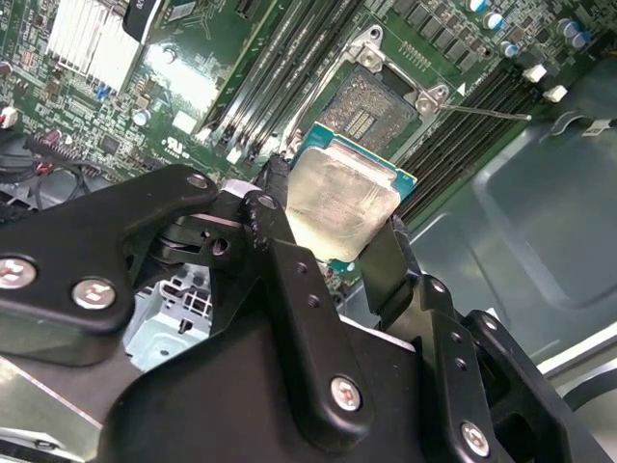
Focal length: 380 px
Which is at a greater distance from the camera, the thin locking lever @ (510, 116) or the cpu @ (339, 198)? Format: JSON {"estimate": "thin locking lever"}
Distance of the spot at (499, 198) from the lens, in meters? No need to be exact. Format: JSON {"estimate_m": 0.25}
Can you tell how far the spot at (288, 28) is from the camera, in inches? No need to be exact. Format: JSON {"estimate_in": 9}
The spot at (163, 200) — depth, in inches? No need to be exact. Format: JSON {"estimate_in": 4}
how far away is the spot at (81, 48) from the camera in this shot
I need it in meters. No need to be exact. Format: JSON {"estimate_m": 0.22}
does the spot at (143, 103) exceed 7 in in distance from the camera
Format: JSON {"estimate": true}
